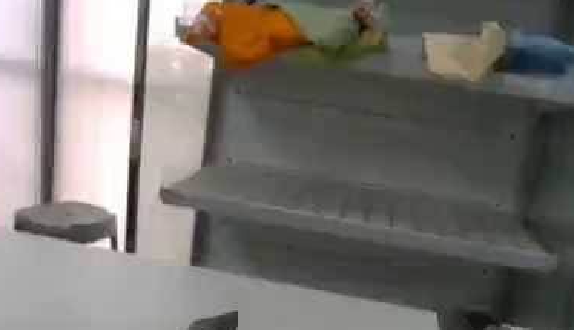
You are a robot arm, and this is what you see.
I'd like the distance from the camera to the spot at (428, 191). 143.4 centimetres, roughly.
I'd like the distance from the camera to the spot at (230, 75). 151.1 centimetres, roughly.
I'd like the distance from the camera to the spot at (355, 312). 54.6 centimetres, roughly.
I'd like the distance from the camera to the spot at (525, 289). 130.1 centimetres, roughly.
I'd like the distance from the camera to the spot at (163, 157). 179.8 centimetres, roughly.
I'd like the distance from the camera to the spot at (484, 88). 102.4 centimetres, roughly.
